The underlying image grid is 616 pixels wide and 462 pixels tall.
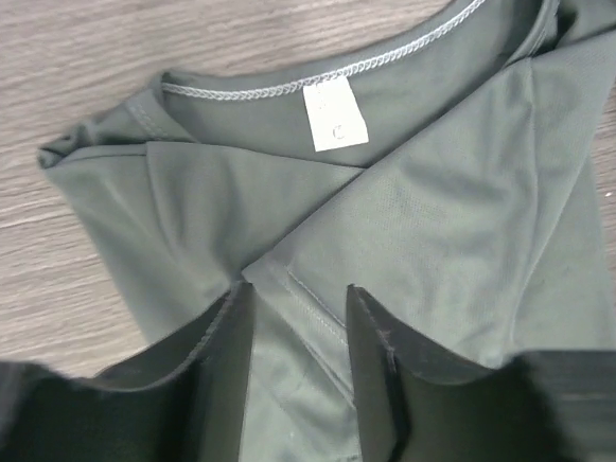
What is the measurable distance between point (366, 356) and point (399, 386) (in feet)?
0.10

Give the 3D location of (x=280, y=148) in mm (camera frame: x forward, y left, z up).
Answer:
(196, 13, 38)

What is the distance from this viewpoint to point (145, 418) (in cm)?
4.9

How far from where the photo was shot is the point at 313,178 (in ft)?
0.65

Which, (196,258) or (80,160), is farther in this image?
(196,258)

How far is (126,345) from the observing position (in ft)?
0.68

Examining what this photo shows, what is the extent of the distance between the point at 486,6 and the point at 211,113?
0.14 metres

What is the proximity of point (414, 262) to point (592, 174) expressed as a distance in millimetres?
106

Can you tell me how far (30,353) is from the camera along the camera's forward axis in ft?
0.67

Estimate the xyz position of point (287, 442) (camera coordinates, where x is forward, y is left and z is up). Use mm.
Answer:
(230, 11, -119)

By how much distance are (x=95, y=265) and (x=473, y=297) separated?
191 mm

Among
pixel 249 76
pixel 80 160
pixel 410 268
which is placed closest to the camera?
pixel 80 160

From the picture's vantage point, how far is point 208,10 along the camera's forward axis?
18.1 cm

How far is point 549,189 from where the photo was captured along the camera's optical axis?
208 millimetres

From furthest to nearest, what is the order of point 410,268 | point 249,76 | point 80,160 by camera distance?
point 410,268 → point 249,76 → point 80,160

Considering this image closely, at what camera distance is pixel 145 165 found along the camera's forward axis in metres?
0.17

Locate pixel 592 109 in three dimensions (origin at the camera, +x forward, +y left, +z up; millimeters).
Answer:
(194, -133, 57)

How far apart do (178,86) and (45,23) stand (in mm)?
59

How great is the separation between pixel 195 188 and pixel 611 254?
0.738 ft

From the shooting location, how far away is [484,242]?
21.1 centimetres

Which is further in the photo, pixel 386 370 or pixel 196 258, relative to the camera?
pixel 196 258

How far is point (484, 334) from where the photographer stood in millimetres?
221
